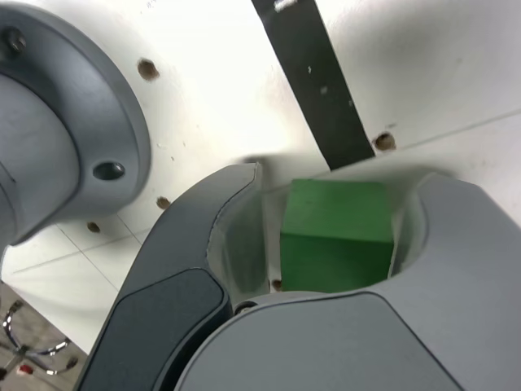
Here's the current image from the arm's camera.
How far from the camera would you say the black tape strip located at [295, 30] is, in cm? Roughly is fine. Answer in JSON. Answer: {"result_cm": 11}
